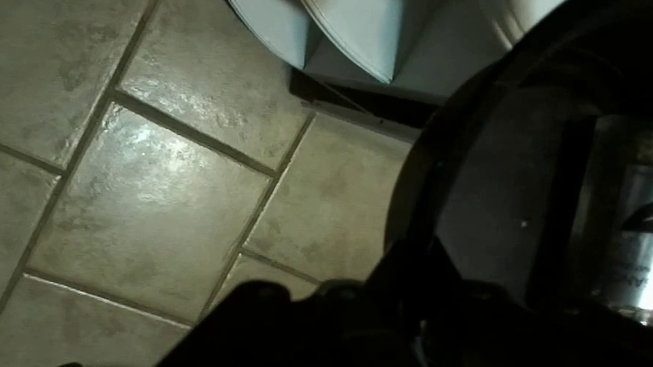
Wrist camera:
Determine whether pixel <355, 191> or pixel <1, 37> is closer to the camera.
pixel <1, 37>
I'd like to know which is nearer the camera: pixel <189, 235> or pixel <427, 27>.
pixel <427, 27>
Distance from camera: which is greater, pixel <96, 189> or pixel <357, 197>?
pixel <357, 197>
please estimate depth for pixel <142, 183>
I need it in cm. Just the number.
85.5
